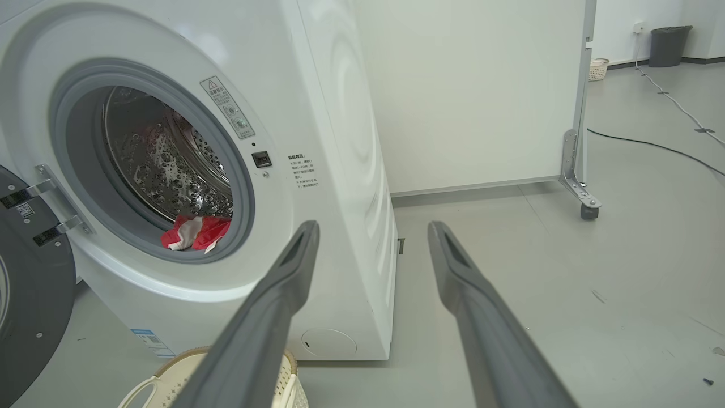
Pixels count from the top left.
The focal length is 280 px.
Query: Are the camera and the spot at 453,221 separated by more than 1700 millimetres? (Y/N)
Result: N.
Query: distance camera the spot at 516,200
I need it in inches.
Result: 36.7 inches.
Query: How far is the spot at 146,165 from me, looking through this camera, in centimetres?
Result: 50.4 centimetres.
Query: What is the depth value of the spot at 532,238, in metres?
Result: 0.761 metres.
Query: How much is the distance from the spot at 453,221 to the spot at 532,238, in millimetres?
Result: 234 millimetres.
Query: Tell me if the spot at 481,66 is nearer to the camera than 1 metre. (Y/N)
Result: Y.
